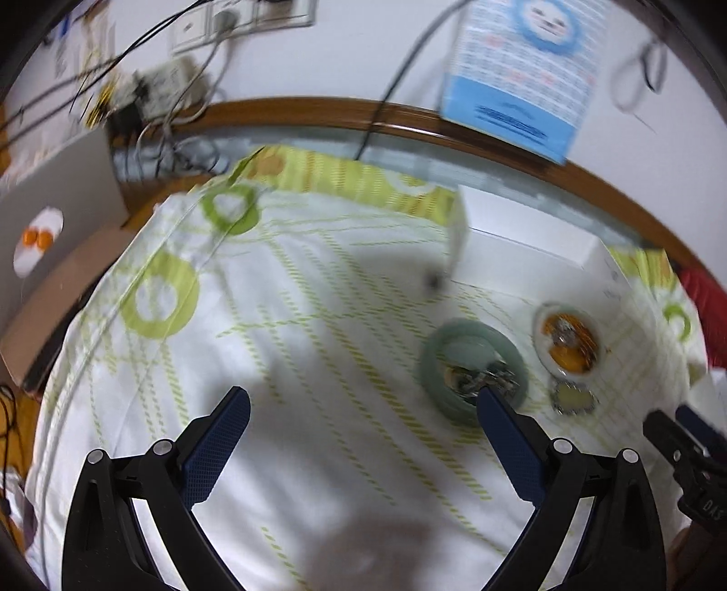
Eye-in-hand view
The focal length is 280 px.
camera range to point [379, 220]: 0.217 metres
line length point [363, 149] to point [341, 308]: 0.216 metres
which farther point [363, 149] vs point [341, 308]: point [363, 149]
